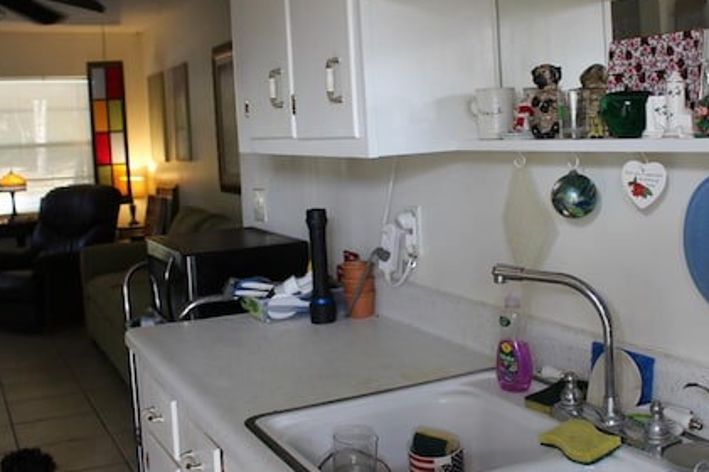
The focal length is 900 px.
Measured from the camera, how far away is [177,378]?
203 centimetres

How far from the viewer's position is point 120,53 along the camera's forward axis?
8.31 m

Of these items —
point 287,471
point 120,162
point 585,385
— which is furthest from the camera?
point 120,162

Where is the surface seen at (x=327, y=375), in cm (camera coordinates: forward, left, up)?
(198, 6, -30)

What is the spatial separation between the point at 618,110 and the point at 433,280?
0.99 metres

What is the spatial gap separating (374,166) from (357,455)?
116 centimetres

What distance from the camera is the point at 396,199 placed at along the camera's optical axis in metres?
2.46

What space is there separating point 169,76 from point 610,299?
19.7 feet

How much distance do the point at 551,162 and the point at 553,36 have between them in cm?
25

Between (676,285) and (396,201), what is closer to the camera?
(676,285)

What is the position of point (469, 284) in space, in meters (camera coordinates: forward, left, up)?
(2.16, -0.28, -0.12)

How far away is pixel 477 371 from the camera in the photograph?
192cm

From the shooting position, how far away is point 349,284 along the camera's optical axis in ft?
8.40

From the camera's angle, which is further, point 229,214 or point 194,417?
point 229,214

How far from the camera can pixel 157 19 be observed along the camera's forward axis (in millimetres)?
7383

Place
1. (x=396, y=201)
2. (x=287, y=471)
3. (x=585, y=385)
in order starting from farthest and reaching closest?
(x=396, y=201) → (x=585, y=385) → (x=287, y=471)

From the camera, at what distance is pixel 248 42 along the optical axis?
2.64 metres

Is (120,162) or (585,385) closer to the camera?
(585,385)

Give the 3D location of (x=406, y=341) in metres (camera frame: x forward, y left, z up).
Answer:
(2.23, -0.13, -0.26)

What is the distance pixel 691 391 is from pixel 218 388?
96 centimetres

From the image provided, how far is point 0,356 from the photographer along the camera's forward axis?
615 centimetres

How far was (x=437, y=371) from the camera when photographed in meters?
1.95

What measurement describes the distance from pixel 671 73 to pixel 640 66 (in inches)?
3.9
